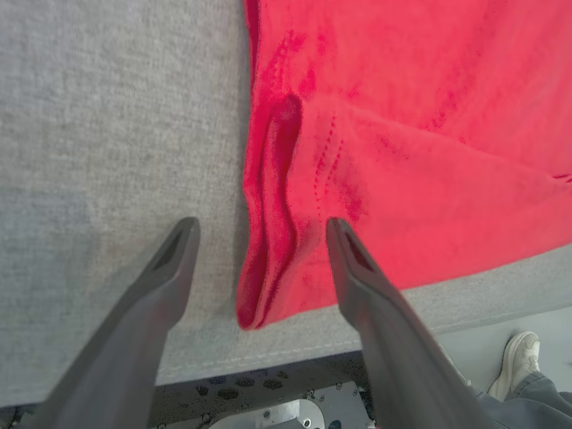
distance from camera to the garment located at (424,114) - 146 millimeters
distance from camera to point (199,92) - 94 millimeters
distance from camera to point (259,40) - 97 millimeters
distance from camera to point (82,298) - 87 millimeters
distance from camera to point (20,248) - 76 millimeters
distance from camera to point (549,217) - 222 millimeters
